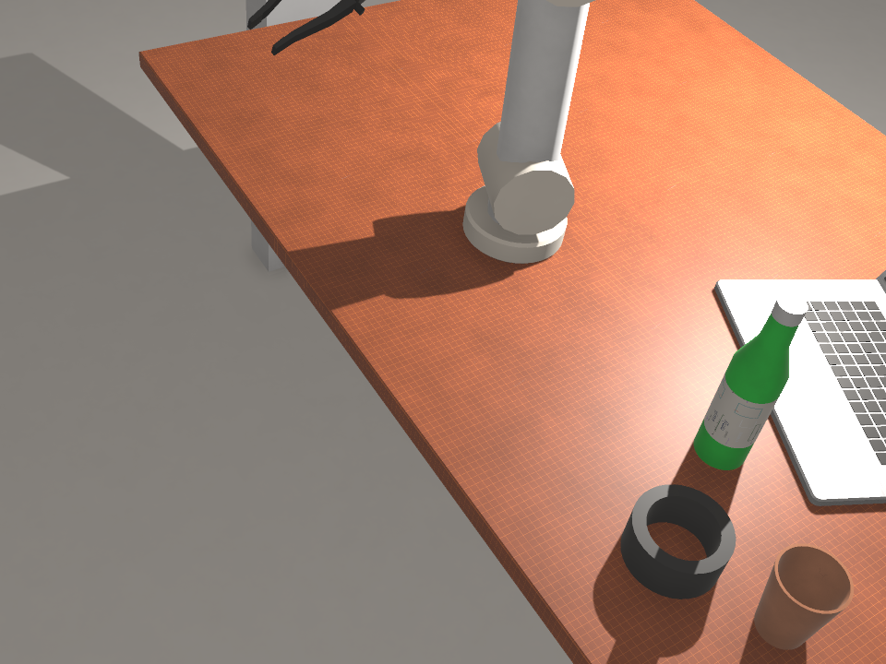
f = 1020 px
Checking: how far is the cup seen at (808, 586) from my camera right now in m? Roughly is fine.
1.0m

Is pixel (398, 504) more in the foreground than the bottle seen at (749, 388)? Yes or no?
no

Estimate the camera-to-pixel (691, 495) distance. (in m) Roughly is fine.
1.0m

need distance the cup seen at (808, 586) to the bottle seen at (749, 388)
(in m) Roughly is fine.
0.2m

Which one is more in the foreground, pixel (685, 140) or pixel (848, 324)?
pixel (848, 324)

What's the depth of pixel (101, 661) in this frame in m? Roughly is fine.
1.8m

